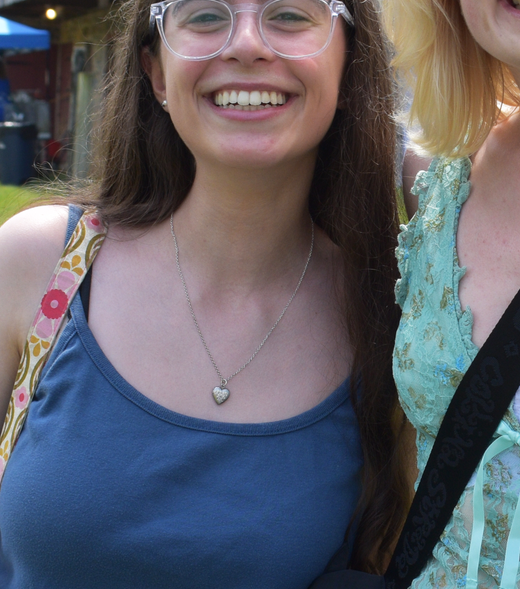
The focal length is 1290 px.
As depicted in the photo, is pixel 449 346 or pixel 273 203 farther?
pixel 273 203

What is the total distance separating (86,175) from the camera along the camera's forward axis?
9.15 feet

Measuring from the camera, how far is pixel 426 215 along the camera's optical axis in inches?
87.4

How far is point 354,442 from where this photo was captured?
89.2 inches

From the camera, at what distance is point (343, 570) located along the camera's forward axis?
2.11 metres

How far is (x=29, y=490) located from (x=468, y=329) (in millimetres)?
774

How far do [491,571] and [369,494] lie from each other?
0.41 metres

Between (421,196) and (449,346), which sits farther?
(421,196)

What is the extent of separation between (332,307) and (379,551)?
48cm

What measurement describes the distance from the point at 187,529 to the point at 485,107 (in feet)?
2.93

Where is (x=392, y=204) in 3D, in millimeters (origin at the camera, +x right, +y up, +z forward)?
(260, 175, 2550)

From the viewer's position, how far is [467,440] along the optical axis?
1868 millimetres

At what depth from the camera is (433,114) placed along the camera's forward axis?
2.27 meters

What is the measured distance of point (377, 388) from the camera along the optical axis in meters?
2.29

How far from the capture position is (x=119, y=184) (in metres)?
2.59

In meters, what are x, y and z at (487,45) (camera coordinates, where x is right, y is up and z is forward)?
(0.34, 0.37, 1.97)

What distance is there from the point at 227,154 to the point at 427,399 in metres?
0.60

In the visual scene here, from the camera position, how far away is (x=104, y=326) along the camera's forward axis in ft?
7.63

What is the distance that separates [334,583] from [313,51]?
3.09ft

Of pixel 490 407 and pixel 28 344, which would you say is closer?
pixel 490 407

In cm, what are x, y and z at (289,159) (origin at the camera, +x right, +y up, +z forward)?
(5, 24, 239)
